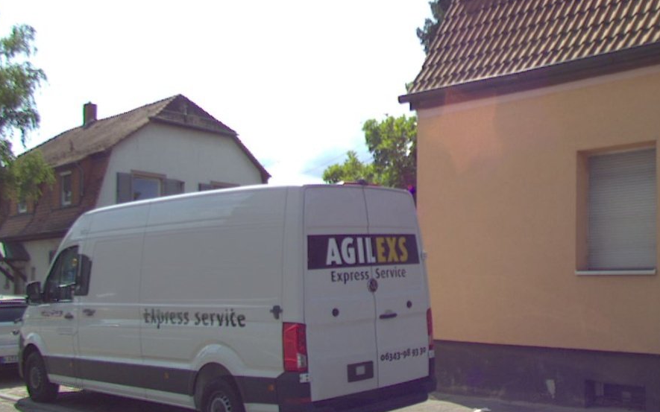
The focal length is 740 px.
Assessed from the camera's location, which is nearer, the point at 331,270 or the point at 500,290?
the point at 331,270

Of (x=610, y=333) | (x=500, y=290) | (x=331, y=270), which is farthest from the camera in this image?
(x=500, y=290)

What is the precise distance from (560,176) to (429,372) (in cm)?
296

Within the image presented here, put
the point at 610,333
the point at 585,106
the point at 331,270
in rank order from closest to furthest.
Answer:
the point at 331,270 → the point at 610,333 → the point at 585,106

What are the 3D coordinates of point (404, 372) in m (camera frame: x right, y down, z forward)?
(0.76, 1.61, 7.32)

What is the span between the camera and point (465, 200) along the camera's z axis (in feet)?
32.6

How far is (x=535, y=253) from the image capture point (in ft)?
29.5

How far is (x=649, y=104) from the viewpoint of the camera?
26.3 ft

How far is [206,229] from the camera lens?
25.3ft

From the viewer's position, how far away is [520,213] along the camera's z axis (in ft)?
30.2

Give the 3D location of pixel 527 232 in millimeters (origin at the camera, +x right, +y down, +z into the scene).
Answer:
(2498, 316, 9131)

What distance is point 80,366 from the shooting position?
31.6ft

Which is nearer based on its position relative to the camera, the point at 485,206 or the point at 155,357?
the point at 155,357

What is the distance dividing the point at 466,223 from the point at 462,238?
0.21 meters

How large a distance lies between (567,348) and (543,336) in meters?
0.37

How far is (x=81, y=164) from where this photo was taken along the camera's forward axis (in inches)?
1213

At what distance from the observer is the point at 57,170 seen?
105 ft

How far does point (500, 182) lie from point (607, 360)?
2633 millimetres

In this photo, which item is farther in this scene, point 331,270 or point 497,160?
point 497,160

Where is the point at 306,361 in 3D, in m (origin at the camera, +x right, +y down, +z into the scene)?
(-0.19, 1.35, 6.62)

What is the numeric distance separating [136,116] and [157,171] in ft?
17.5

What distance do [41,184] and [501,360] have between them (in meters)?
23.9

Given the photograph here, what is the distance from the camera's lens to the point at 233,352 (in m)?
7.17
